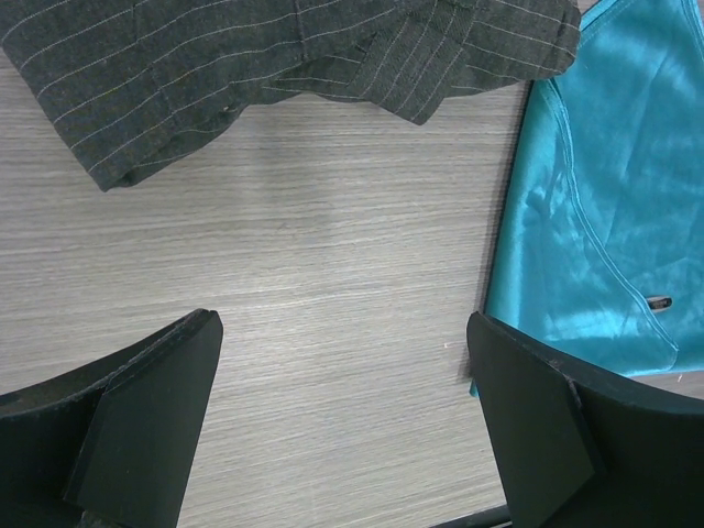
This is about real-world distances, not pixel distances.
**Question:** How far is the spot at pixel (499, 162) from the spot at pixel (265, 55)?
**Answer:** 18.1 cm

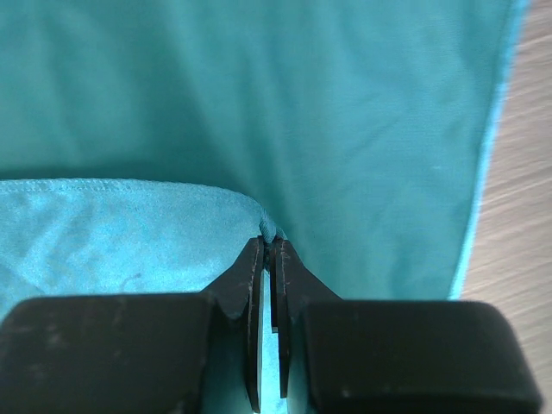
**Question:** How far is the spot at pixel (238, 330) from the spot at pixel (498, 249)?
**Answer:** 23.8 cm

